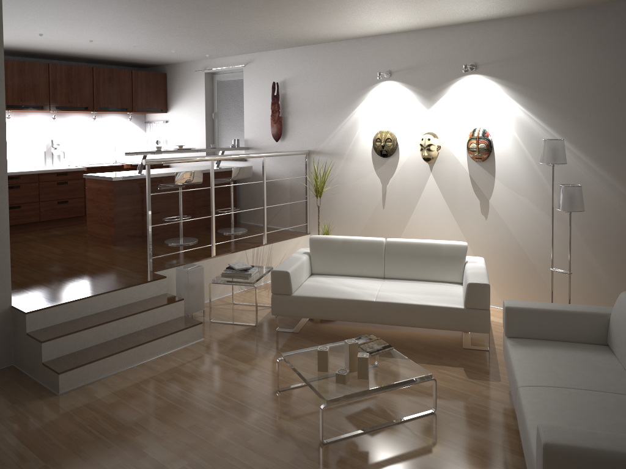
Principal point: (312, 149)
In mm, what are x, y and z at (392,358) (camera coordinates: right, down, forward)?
(522, 1382, 3532)

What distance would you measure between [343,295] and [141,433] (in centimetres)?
186

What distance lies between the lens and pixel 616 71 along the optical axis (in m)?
4.49

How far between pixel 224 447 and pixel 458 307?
205 centimetres

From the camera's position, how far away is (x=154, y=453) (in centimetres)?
293

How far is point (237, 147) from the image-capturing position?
7264 millimetres

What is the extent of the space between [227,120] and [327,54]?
2.14 m

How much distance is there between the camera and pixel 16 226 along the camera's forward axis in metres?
6.89

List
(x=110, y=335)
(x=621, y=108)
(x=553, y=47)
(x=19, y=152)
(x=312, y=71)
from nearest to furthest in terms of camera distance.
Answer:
(x=110, y=335)
(x=621, y=108)
(x=553, y=47)
(x=312, y=71)
(x=19, y=152)

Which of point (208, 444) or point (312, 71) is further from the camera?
point (312, 71)

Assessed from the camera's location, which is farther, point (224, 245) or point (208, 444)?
point (224, 245)

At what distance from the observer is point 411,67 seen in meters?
5.73

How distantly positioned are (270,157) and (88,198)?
229 cm

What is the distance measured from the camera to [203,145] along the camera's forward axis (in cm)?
802

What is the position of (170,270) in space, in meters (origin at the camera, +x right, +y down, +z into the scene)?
(-1.37, 1.17, 5.14)

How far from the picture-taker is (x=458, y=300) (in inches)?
168

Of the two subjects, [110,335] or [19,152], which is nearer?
[110,335]

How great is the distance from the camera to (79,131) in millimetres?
8115

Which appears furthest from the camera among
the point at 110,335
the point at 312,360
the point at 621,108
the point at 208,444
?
the point at 621,108

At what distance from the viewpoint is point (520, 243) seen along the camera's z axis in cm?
506

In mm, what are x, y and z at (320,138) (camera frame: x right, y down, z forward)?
(86, -123, 6576)

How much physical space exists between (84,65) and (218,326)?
5155 millimetres

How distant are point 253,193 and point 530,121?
3819mm
